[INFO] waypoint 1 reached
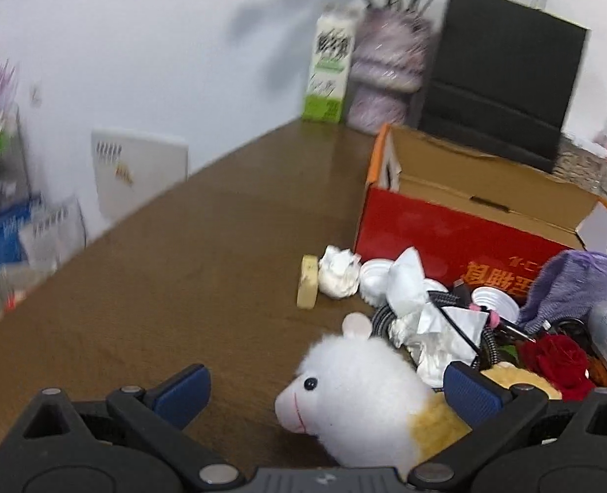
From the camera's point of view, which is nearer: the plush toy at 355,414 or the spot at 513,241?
plush toy at 355,414
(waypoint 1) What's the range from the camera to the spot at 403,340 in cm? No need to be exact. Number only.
20
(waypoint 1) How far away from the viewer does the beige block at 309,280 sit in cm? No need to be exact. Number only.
24
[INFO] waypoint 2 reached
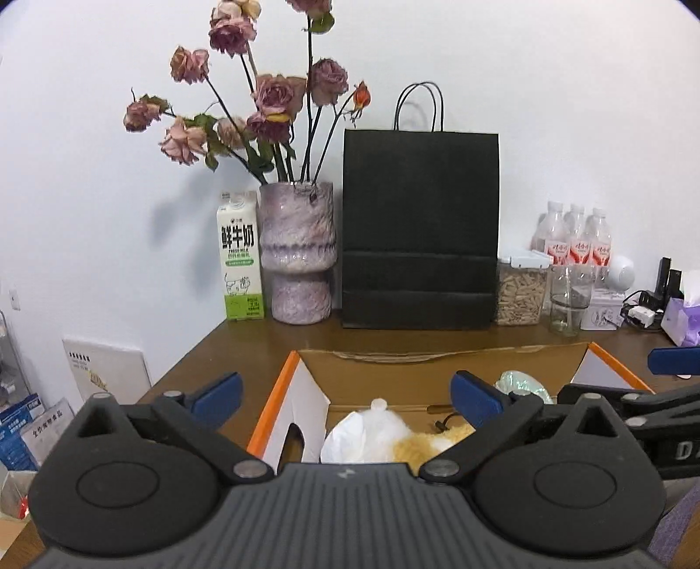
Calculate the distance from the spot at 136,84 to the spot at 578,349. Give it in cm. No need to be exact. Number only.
102
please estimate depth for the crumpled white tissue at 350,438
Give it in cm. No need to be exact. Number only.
21
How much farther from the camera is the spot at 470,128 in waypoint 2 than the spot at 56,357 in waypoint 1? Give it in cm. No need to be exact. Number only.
36
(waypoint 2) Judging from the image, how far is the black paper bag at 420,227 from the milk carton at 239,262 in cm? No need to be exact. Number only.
32
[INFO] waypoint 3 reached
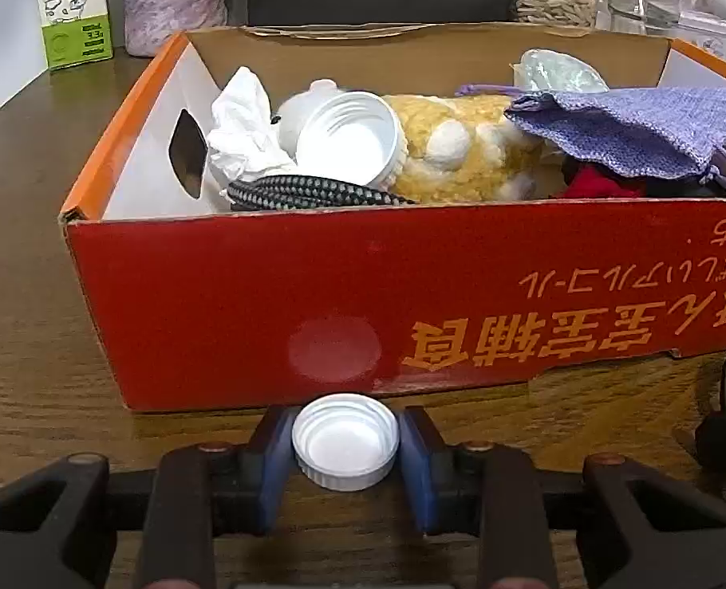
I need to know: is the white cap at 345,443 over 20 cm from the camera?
nope
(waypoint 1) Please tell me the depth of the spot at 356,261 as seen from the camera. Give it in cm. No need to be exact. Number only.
26
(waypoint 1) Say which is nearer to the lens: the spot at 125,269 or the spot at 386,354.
spot at 386,354
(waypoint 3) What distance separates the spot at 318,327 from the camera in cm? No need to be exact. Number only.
16
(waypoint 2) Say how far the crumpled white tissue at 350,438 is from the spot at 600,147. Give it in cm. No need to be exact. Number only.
75
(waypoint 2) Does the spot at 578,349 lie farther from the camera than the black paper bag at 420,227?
nope
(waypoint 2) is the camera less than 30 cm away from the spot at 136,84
nope
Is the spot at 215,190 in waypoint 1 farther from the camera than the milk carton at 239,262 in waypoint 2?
nope
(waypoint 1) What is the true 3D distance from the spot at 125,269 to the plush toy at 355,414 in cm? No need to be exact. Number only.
21
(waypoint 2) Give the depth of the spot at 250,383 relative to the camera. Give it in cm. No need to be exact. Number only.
38
